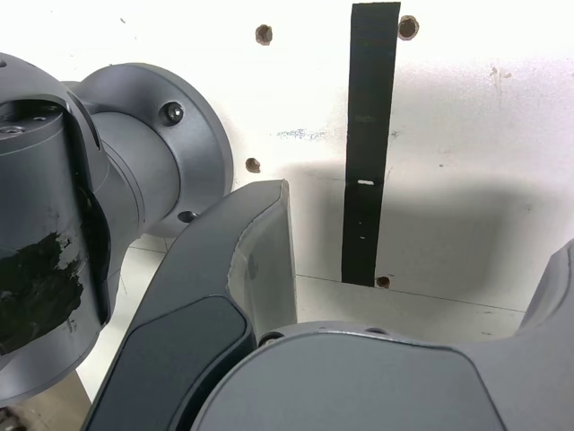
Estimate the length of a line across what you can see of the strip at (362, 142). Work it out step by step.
True size ≈ 2.0 cm
Edges: (346, 141), (388, 145)
Size in the image = √((388 − 346)² + (145 − 141)²) = 42 px
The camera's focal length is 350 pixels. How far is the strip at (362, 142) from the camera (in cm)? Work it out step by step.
Distance from the camera = focal length × true size / size in the image = 350 × 2.0 / 42 = 16.7 cm
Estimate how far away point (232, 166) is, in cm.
20.1
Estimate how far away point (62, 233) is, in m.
0.123
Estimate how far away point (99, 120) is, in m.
0.167
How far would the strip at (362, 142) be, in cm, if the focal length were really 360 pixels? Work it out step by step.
Distance from the camera = focal length × true size / size in the image = 360 × 2.0 / 42 = 17.1 cm
